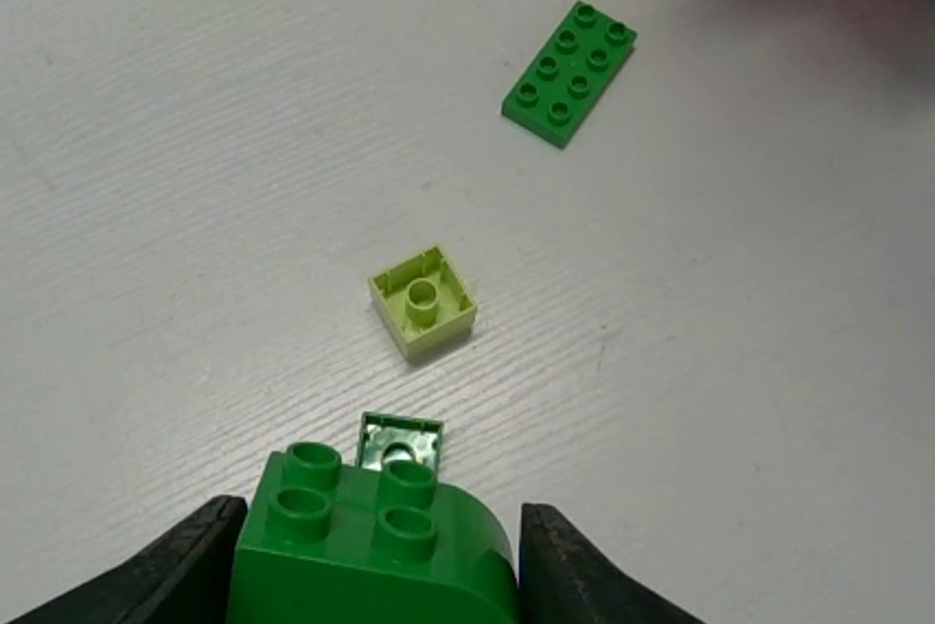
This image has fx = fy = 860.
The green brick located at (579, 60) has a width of 1.3 inches.
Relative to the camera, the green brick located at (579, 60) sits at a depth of 14.8 inches.
